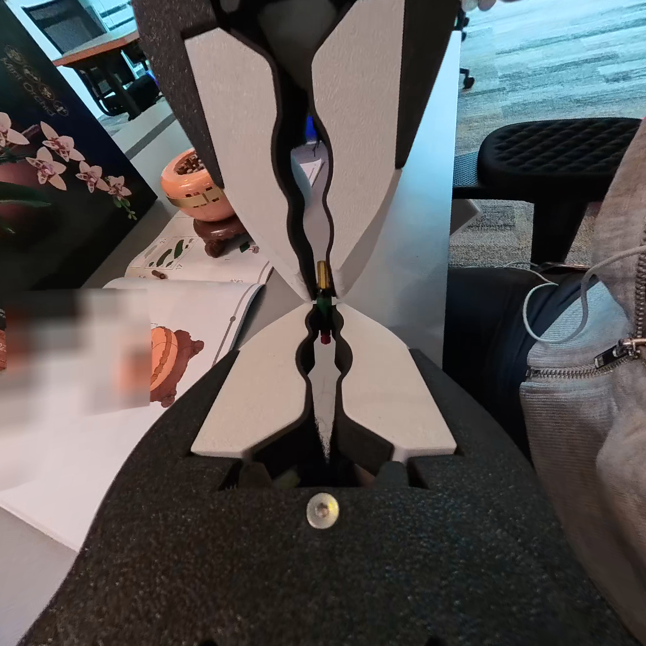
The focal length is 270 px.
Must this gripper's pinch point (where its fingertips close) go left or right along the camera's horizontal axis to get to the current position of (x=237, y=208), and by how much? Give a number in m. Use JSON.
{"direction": "left", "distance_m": 0.032}

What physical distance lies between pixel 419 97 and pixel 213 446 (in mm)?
112

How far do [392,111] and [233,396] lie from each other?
0.10 metres

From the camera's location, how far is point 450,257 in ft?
3.61

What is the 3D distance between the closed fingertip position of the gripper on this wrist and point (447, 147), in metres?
0.26

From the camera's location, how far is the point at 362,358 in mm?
90

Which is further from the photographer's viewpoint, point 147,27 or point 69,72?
point 69,72

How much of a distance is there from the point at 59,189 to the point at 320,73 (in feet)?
1.12

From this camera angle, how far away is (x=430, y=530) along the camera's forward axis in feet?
0.15

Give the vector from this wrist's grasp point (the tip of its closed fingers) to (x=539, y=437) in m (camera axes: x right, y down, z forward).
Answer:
(0.143, 0.085, 0.036)

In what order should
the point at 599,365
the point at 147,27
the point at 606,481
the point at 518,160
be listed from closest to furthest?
the point at 147,27, the point at 606,481, the point at 599,365, the point at 518,160

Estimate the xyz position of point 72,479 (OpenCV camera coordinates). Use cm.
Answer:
(-16.2, 10.1, 17.5)

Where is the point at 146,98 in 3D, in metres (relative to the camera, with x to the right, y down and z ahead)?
(-1.467, -1.870, 2.257)

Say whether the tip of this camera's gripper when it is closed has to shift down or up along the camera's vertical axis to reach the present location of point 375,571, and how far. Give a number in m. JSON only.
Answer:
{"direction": "down", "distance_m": 0.048}

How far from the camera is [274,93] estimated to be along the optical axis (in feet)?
0.28

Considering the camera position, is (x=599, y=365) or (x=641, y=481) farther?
(x=599, y=365)

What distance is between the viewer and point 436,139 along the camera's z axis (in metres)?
0.30

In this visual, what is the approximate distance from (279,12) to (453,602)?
15.1cm

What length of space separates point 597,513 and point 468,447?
0.509 ft

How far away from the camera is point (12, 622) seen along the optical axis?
0.14 metres

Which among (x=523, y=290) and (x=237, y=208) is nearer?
(x=237, y=208)

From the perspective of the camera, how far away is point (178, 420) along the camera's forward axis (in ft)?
0.23

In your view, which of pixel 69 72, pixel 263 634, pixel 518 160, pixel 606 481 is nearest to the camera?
pixel 263 634

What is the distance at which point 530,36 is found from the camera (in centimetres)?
204.9

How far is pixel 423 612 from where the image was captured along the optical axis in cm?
3.9

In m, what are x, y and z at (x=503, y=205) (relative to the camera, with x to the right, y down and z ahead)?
(0.788, -0.515, 1.183)

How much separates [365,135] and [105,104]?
10.678 feet
